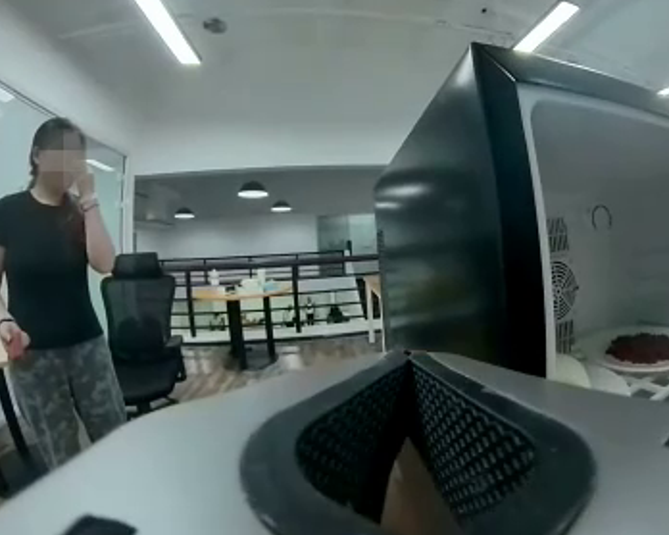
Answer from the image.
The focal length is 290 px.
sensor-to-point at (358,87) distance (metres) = 3.28
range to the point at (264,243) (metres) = 4.96
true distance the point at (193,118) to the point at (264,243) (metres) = 2.26
